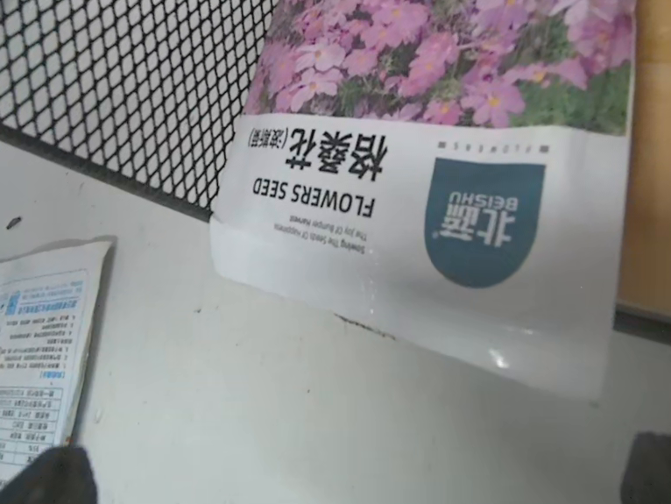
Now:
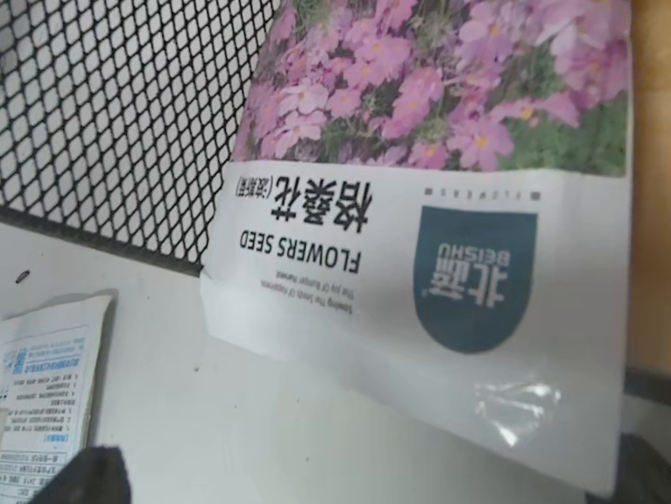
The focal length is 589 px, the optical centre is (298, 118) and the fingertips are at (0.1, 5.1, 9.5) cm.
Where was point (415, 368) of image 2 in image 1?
[422, 301]
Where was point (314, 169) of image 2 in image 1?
[330, 122]
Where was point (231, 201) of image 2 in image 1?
[243, 151]
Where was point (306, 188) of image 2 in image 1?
[321, 140]
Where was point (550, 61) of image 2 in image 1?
[563, 30]
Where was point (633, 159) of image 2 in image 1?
[632, 121]
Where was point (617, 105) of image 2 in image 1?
[620, 73]
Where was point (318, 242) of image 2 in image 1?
[332, 189]
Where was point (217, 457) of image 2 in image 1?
[217, 392]
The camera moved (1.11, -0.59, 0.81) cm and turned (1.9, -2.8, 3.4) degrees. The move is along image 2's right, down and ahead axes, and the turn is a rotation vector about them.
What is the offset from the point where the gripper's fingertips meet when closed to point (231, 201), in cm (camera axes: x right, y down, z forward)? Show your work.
In image 1: (243, 151)
Lens distortion: small
With the camera's turn undone = (243, 151) rotated by (-1.9, 2.8, -3.4) degrees = (274, 173)
Shift in x = 274 − 231 = 43 px
Pixels from centre = 274 − 298 = -24 px
Depth = (focal length × move right − pixels from centre × move ahead) / shift = (589 × 1.11 − (-24) × 0.81) / 43 = (653.79 − (-19.44)) / 43 = 673.23 / 43 = 15.7 cm
Right of the camera = (x − centre x) × depth / focal length = (231 − 298) × 15.7 / 589 = -1.8 cm
Down from the camera = (y − centre y) × depth / focal length = (201 − 118) × 15.7 / 589 = 2.2 cm
Offset = (right, down, depth) − fingertips = (-1.8, 2.2, 15.7) − (0.1, 5.1, 9.5) = (-1.9, -2.9, 6.2) cm
Is that point where the fingertips would close? no
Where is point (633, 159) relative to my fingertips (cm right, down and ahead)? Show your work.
In image 1: (632, 121)
Lens distortion: small
With the camera's turn undone = (632, 121) rotated by (-1.9, 2.8, -3.4) degrees = (671, 120)
Shift in y = 120 − 159 = -39 px
Pixels from centre = 120 − 118 = 2 px
Depth = (focal length × move down − pixels from centre × move ahead) / shift = (589 × (-0.59) − 2 × 0.81) / (-39) = (-347.51 − 1.62) / (-39) = -349.13 / (-39) = 9.0 cm
Right of the camera = (x − centre x) × depth / focal length = (633 − 298) × 9.0 / 589 = 5.1 cm
Down from the camera = (y − centre y) × depth / focal length = (159 − 118) × 9.0 / 589 = 0.6 cm
Offset = (right, down, depth) − fingertips = (5.1, 0.6, 9.0) − (0.1, 5.1, 9.5) = (5.0, -4.5, -0.5) cm
Is that point where the fingertips would close? no
